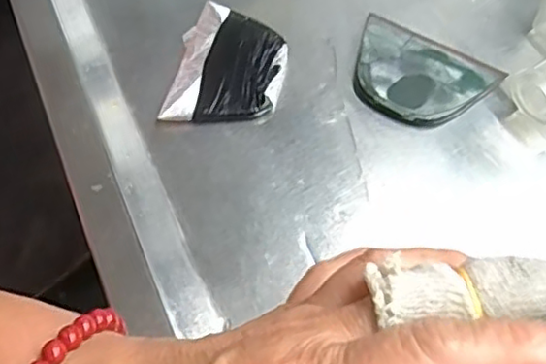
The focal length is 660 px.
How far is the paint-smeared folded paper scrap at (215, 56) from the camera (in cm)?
38.1
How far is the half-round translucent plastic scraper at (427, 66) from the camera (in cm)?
37.2
